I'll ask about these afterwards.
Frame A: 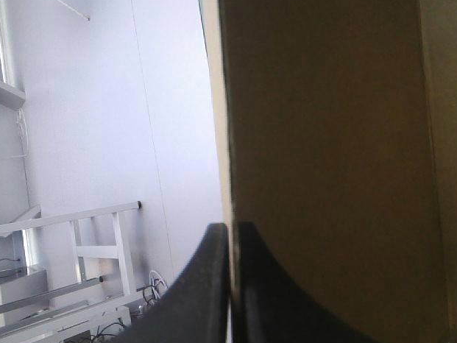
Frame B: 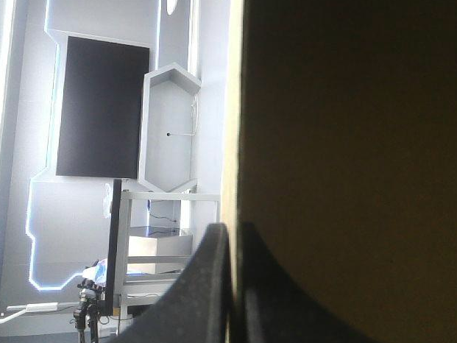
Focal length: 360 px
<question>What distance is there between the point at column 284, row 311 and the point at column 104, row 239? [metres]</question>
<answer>Best guess: 4.66 m.</answer>
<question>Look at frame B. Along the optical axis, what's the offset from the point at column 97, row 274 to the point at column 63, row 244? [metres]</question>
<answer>2.06 m.</answer>
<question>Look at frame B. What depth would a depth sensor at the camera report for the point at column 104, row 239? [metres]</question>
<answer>Close to 4.42 m.</answer>
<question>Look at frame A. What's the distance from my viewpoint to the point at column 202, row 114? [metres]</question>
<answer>Around 1.85 m.</answer>
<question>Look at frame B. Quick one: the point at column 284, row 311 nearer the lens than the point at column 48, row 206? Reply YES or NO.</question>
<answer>YES.</answer>
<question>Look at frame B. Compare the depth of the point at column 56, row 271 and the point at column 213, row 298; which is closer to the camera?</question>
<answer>Pretty sure it's the point at column 213, row 298.</answer>
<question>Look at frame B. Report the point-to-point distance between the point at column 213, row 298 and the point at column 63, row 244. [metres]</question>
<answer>Around 4.65 m, point to point.</answer>
